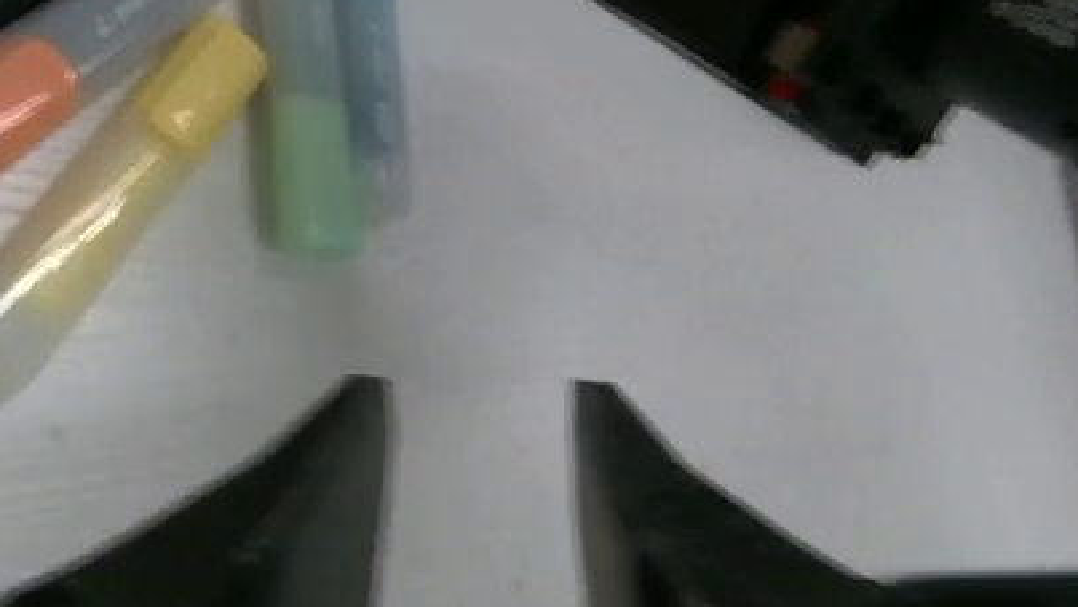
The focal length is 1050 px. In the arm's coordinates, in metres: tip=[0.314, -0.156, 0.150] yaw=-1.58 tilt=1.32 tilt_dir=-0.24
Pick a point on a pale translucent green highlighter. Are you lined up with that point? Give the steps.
Pale translucent green highlighter: pixel (311, 169)
Spot straight below the gripper: (110, 503)
Error right in the image ≈ 0.039 m
Error up in the image ≈ 0.094 m
Image right, in the arm's axes = (cos(yaw), sin(yaw)) = (cos(-1.58), sin(-1.58)) = (-0.009, -1.000)
Image up, in the arm's axes = (-sin(yaw), cos(yaw)) = (1.000, -0.009)
Move = error right · image right + error up · image up = 0.039 · (-0.009, -1.000) + 0.094 · (1.000, -0.009) = (0.094, -0.040) m
Goal = tip + move = (0.314, -0.156) + (0.094, -0.040) = (0.408, -0.196) m
Length of the move = √(0.094² + (-0.040)²) = 0.102 m
Lined up (within 0.02 m)? 0.102 ≥ 0.02, so no
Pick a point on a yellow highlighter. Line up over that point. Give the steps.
Yellow highlighter: pixel (20, 308)
Spot straight below the gripper: (110, 503)
Error right in the image ≈ -0.028 m
Error up in the image ≈ 0.043 m
Image right, in the arm's axes = (cos(yaw), sin(yaw)) = (cos(-1.58), sin(-1.58)) = (-0.009, -1.000)
Image up, in the arm's axes = (-sin(yaw), cos(yaw)) = (1.000, -0.009)
Move = error right · image right + error up · image up = -0.028 · (-0.009, -1.000) + 0.043 · (1.000, -0.009) = (0.043, 0.028) m
Goal = tip + move = (0.314, -0.156) + (0.043, 0.028) = (0.357, -0.128) m
Length of the move = √(0.043² + 0.028²) = 0.051 m
Lined up to begin with (within 0.02 m)? 0.051 ≥ 0.02, so no
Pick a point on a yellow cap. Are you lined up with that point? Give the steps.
Yellow cap: pixel (209, 76)
Spot straight below the gripper: (110, 503)
Error right in the image ≈ 0.006 m
Error up in the image ≈ 0.111 m
Image right, in the arm's axes = (cos(yaw), sin(yaw)) = (cos(-1.58), sin(-1.58)) = (-0.009, -1.000)
Image up, in the arm's axes = (-sin(yaw), cos(yaw)) = (1.000, -0.009)
Move = error right · image right + error up · image up = 0.006 · (-0.009, -1.000) + 0.111 · (1.000, -0.009) = (0.111, -0.007) m
Goal = tip + move = (0.314, -0.156) + (0.111, -0.007) = (0.425, -0.163) m
Length of the move = √(0.111² + (-0.007)²) = 0.111 m
Lined up (within 0.02 m)? 0.111 ≥ 0.02, so no
